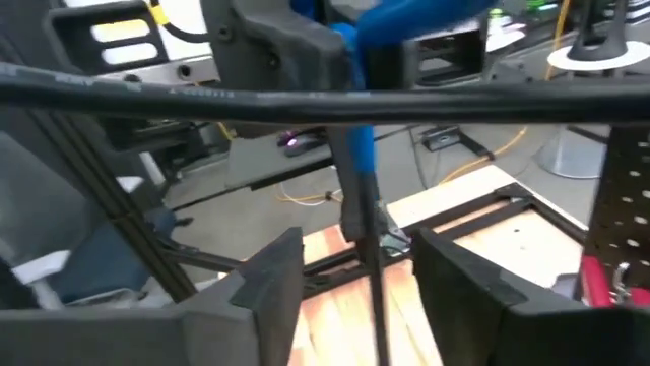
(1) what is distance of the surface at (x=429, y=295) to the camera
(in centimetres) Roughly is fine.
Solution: Roughly 9 cm from the viewpoint.
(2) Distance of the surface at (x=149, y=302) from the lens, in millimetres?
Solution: Depth: 1328 mm.
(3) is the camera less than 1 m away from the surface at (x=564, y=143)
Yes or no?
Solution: No
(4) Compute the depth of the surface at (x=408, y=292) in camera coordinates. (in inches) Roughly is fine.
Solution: 25 in.
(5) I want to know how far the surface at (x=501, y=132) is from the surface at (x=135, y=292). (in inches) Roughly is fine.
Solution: Around 99 in.
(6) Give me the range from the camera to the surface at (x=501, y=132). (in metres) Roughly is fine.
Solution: 2.48 m.
